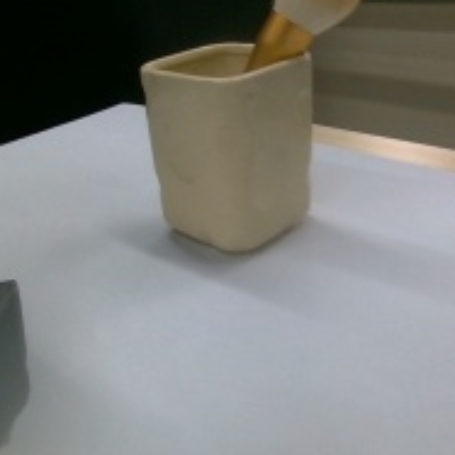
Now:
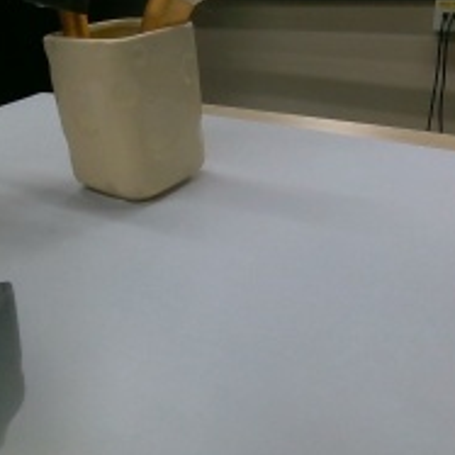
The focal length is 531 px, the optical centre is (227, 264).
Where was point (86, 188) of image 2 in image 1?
[175, 232]
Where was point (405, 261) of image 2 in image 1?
out of view
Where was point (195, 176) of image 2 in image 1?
[298, 224]
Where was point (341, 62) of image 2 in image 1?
[432, 64]
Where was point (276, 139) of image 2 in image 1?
[386, 178]
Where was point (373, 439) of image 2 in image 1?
out of view
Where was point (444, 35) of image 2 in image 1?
out of view
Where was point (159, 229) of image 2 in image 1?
[261, 296]
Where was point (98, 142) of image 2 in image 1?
[196, 188]
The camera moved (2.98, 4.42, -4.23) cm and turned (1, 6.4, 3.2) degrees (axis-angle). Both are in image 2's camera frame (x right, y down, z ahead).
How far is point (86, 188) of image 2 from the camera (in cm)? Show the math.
Match in image 1: (175, 232)
Lens distortion: small
Without the rotation = (175, 232) rotated by (-1, -6.4, -3.2) degrees = (113, 245)
Parallax in y = 245 - 188 = 57 px
Pixels from centre = 245 - 264 = -19 px
Depth = (focal length * move down - pixels from centre * move ahead) / parallax = (531 * 4.42 - (-19) * (-4.23)) / 57 = (2347.02 - 80.37) / 57 = 2266.65 / 57 = 39.8 cm
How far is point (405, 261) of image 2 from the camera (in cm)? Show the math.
Match in image 1: out of view, so can't triangulate
Depth by eye ~ 28.2 cm
